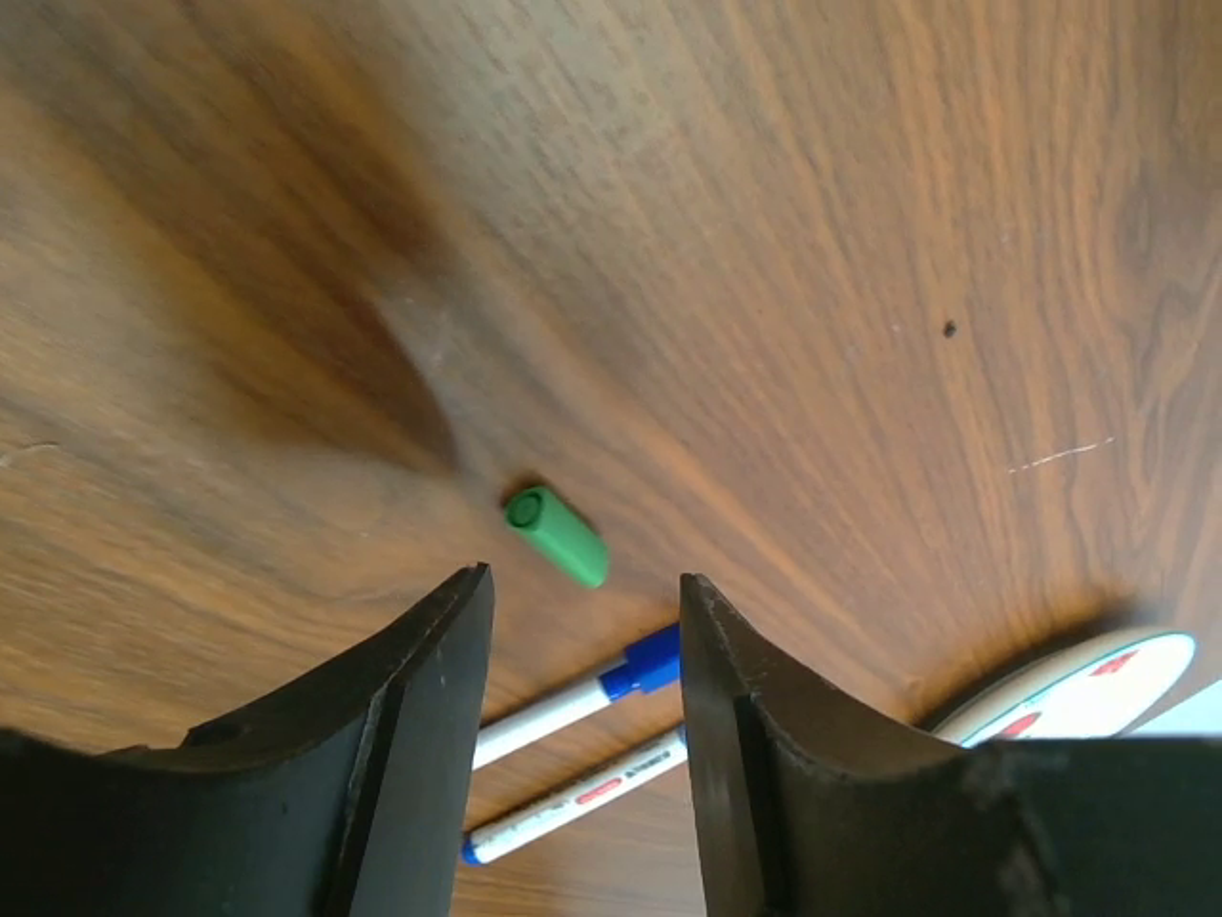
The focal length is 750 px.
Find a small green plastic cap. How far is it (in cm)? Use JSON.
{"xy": [537, 514], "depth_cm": 16.5}
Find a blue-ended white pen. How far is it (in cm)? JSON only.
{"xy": [646, 667], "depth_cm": 22.5}
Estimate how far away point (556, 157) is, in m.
0.121
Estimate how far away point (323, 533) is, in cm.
15.6
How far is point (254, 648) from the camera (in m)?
0.172
